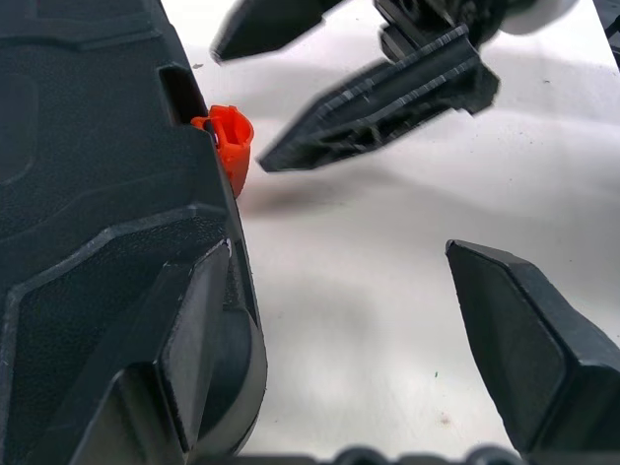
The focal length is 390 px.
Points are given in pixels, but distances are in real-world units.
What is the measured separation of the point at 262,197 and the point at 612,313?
0.159 metres

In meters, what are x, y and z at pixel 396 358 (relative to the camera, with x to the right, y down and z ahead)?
(0.032, 0.047, 0.144)

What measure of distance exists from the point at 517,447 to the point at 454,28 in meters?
0.119

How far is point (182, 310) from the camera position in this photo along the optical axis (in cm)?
6.8

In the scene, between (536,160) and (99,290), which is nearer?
(99,290)

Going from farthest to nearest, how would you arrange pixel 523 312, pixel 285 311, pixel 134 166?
pixel 285 311 > pixel 134 166 > pixel 523 312

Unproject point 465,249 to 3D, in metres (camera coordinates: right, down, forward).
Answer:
(0.039, 0.004, 0.096)

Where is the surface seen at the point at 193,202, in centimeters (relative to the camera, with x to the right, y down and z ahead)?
(-3.5, -0.9, 11.7)

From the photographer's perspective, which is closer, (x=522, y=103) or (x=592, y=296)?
(x=592, y=296)

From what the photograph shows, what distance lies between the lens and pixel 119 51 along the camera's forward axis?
0.531 feet

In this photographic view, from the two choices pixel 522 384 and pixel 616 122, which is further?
pixel 616 122

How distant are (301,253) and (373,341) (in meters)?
0.047

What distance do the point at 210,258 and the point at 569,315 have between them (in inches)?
2.80

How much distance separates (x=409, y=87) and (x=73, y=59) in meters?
0.138

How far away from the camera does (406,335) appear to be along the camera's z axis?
0.149 m

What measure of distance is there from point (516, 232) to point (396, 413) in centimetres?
10.3

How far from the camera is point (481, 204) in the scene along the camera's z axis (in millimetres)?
189

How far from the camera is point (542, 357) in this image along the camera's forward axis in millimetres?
66

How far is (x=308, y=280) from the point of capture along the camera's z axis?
0.161 m

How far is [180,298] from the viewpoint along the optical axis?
0.070 metres

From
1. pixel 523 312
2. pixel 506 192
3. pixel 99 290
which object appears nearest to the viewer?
pixel 523 312

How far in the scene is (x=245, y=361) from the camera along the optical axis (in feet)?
0.341

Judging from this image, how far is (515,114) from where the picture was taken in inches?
9.03
